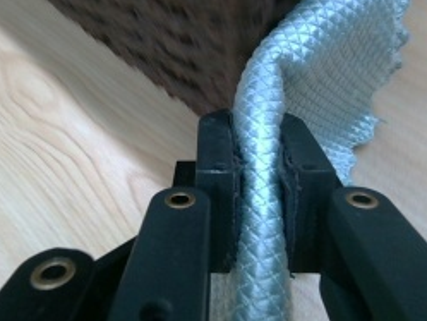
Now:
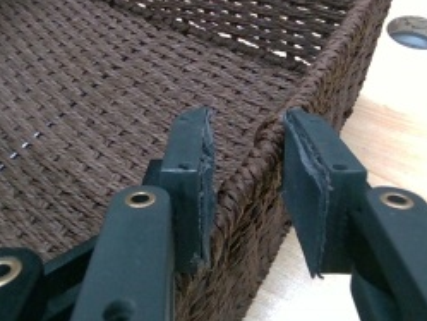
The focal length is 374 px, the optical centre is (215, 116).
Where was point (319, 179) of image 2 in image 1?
on the gripper
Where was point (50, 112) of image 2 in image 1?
out of view
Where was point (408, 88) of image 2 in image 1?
out of view
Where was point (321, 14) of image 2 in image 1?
out of view
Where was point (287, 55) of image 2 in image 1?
out of view
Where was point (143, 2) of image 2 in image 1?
out of view
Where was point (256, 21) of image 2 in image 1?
out of view
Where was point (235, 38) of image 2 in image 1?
out of view
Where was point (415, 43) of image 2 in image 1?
out of view
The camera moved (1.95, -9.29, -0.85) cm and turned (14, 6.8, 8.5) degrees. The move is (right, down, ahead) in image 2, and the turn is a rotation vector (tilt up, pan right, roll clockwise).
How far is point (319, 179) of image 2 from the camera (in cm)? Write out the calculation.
Same point in image 1: it moves with the camera, so can't triangulate
Depth ≈ 7.6 cm
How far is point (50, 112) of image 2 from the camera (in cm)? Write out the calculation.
Same point in image 1: out of view, so can't triangulate
Depth ≈ 27.4 cm
